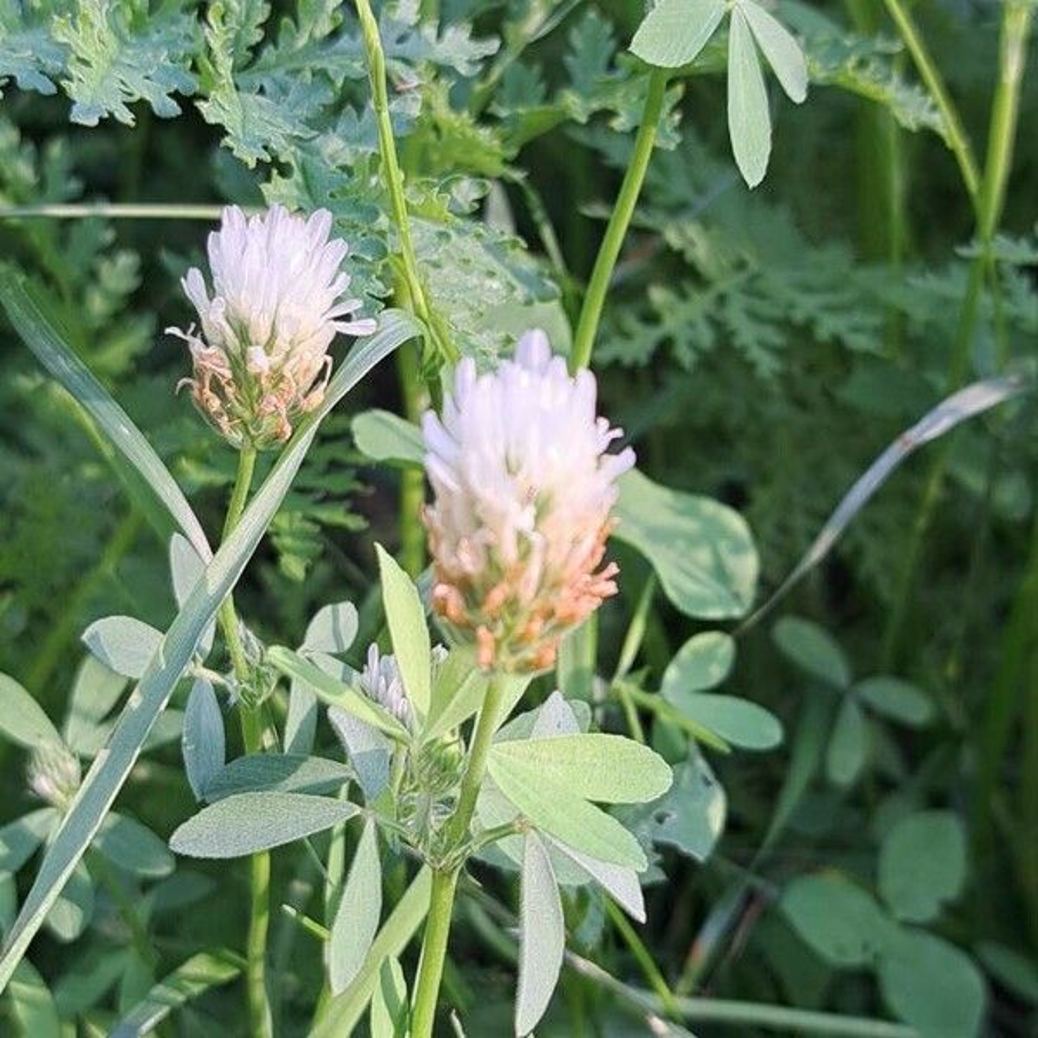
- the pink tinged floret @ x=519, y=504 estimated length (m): 0.024
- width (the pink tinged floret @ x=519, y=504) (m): 0.013
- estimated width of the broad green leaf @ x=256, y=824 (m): 0.005
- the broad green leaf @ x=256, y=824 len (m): 0.015
